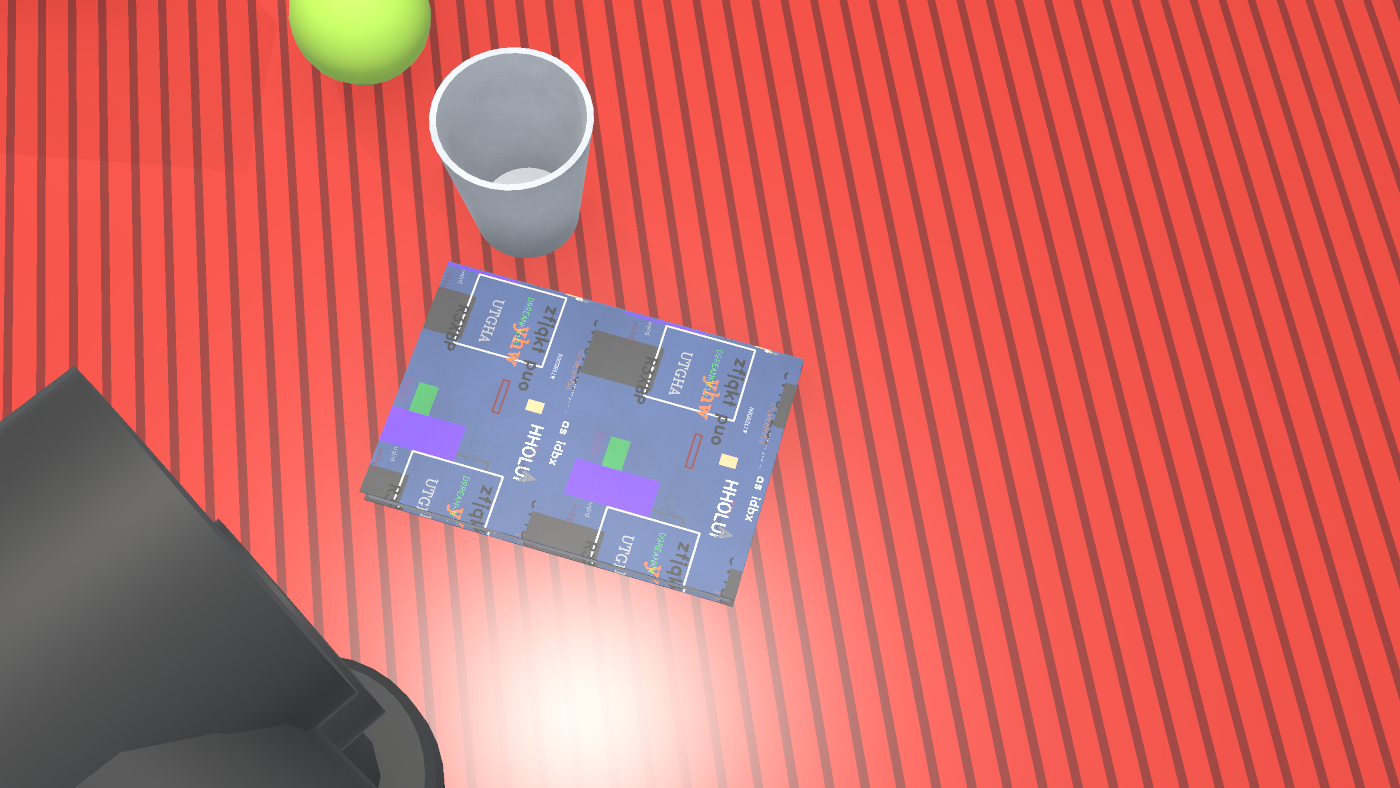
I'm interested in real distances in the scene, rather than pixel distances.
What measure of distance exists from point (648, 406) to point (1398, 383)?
0.356 m

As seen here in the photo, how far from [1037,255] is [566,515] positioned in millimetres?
264

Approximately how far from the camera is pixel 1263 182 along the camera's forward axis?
2.623ft

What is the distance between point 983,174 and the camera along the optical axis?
79.8 cm

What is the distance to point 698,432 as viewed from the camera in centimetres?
73.2

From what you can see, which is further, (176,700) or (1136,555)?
(1136,555)

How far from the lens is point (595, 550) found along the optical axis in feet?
2.331

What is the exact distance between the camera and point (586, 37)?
822 mm

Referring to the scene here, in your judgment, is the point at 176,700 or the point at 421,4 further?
the point at 421,4

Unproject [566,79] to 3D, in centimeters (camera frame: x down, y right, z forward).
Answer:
(-14.0, -6.0, 71.6)

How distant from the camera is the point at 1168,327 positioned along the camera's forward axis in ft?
2.525

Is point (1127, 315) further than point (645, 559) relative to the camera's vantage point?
Yes

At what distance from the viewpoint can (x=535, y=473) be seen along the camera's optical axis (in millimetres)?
723

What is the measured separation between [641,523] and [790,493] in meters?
0.072

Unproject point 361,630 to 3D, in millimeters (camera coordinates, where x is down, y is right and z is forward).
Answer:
(105, -150, 709)

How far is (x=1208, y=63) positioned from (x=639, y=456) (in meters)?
0.363

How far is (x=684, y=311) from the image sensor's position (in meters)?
0.768
